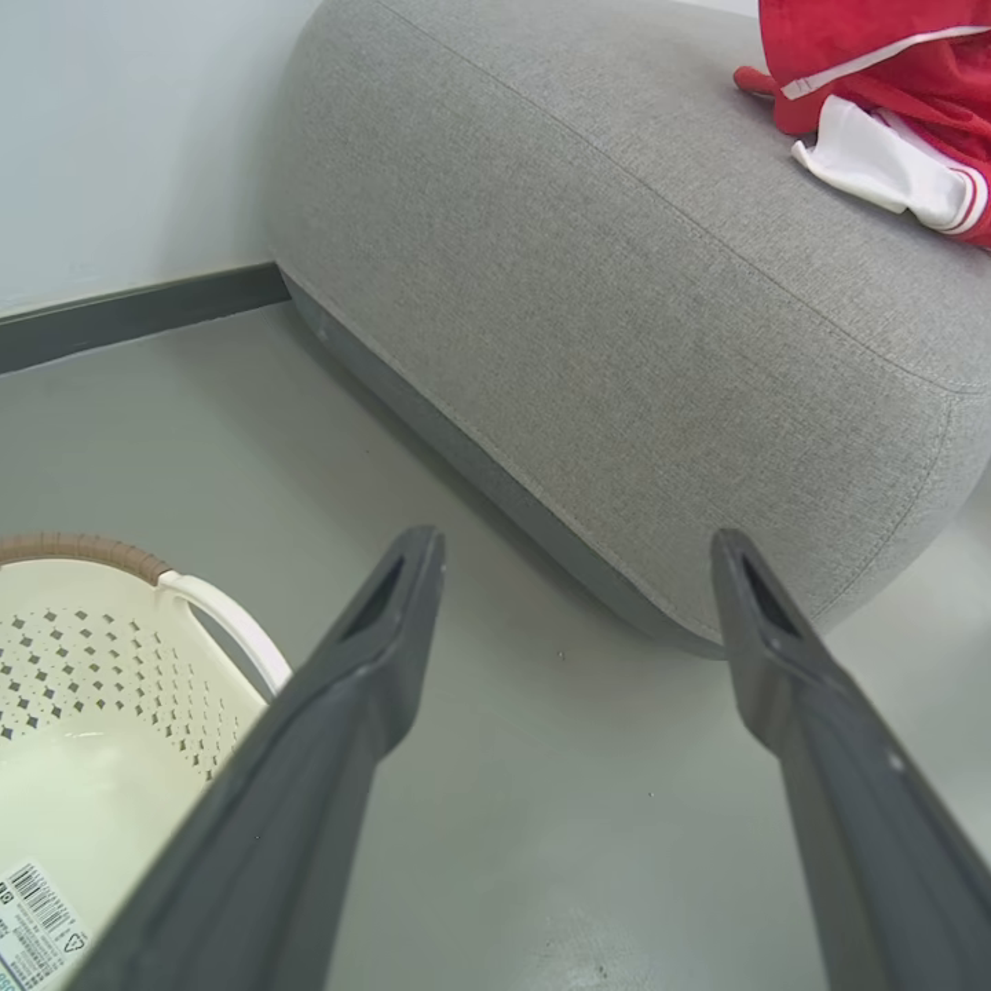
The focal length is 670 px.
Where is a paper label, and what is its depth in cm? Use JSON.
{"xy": [7, 940], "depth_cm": 31.0}
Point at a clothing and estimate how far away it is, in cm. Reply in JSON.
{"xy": [936, 132], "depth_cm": 39.4}
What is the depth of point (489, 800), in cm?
44.9
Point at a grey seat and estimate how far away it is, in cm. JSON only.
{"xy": [686, 346], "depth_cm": 36.9}
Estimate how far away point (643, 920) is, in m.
0.437
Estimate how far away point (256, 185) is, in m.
0.563
